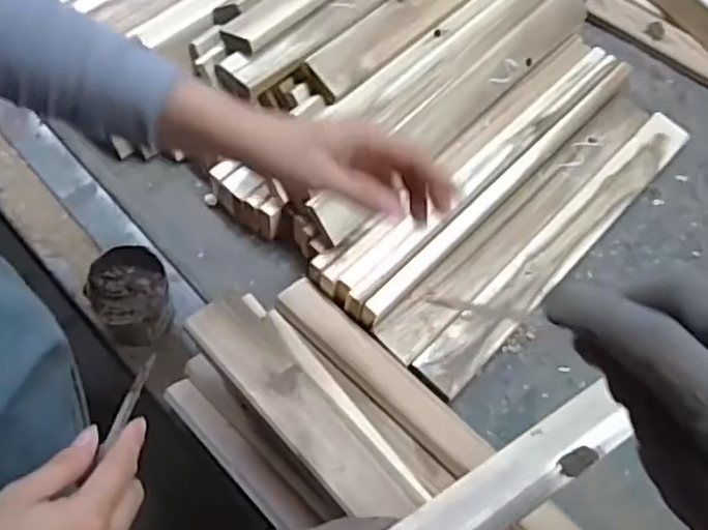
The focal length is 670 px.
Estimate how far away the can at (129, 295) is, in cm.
63.9
